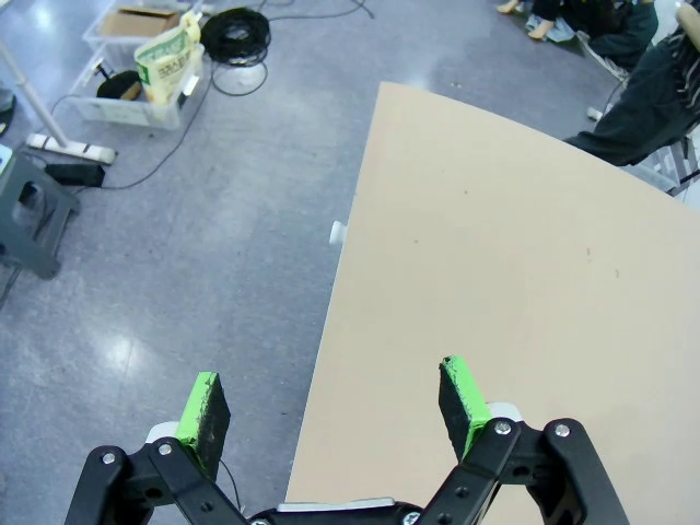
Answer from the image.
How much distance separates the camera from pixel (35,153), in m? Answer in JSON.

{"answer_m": 1.50}

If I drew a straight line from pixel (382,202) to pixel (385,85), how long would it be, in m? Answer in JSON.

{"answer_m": 0.19}

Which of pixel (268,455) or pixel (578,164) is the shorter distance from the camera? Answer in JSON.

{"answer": "pixel (578,164)"}

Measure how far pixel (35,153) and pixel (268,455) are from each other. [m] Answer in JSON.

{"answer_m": 1.88}

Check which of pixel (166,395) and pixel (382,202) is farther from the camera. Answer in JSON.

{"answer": "pixel (166,395)"}

